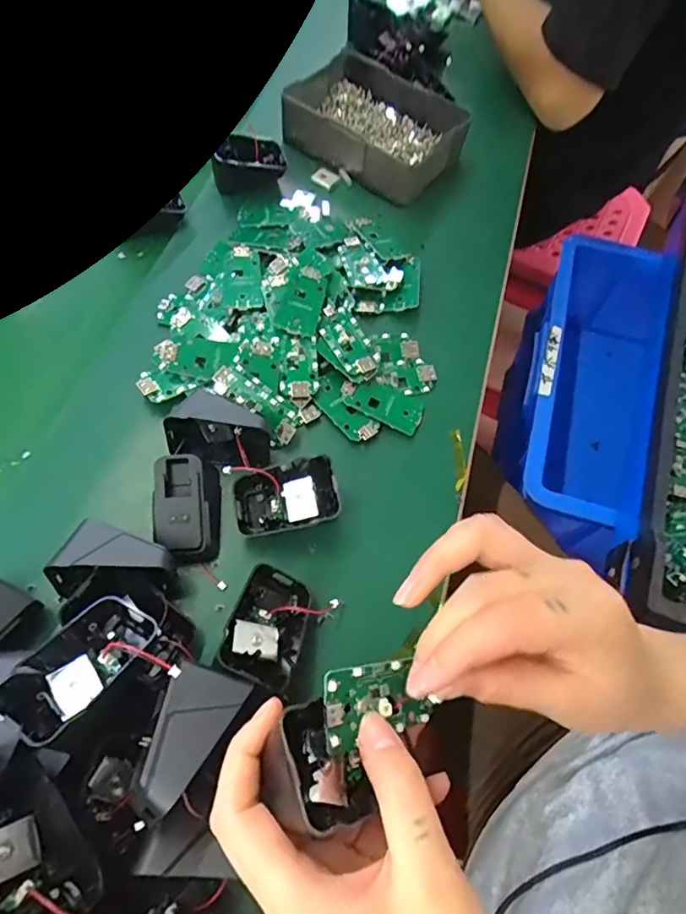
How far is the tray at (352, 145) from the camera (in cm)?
52.9
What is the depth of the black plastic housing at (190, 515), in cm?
34.1
